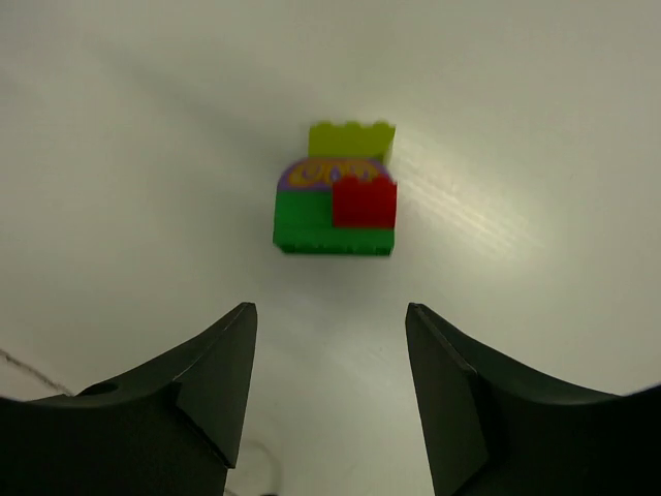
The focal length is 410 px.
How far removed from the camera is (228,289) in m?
0.275

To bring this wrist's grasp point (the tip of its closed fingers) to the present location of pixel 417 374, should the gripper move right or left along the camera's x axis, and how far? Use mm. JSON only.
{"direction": "right", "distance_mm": 28}

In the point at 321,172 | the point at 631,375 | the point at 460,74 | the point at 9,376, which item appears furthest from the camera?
the point at 9,376

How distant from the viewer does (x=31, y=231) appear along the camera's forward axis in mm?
278

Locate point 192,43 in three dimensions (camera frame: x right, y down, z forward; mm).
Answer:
(-89, -128, 246)

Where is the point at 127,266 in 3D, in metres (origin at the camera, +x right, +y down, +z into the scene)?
(-0.144, 0.009, 0.277)

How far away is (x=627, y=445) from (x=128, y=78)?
296mm

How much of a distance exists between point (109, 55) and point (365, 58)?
0.523 ft

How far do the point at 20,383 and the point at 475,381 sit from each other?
0.351 m

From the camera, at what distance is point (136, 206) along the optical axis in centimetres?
26.9

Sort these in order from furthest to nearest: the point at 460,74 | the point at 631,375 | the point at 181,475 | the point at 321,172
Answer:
the point at 631,375 > the point at 460,74 > the point at 321,172 > the point at 181,475

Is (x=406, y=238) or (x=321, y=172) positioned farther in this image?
(x=406, y=238)

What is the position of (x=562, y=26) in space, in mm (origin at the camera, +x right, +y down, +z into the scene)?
(128, -129, 228)

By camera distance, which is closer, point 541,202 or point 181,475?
point 181,475

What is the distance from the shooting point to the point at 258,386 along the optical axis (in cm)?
28.7

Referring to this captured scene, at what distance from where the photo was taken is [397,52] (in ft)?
0.781

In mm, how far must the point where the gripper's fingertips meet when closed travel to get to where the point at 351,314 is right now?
124

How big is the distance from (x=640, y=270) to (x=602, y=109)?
10.2 centimetres

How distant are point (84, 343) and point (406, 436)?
0.789 feet

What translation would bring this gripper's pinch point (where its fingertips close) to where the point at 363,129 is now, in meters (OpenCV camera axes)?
(0.016, -0.089, 0.073)

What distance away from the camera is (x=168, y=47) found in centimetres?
24.8

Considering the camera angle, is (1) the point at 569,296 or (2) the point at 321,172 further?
(1) the point at 569,296

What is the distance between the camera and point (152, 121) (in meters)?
0.257

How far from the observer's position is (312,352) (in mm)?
278

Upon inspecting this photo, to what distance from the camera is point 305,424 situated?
0.949 feet

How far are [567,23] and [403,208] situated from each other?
0.139m

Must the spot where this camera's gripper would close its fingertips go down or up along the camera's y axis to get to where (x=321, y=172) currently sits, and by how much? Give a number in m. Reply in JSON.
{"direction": "up", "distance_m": 0.065}
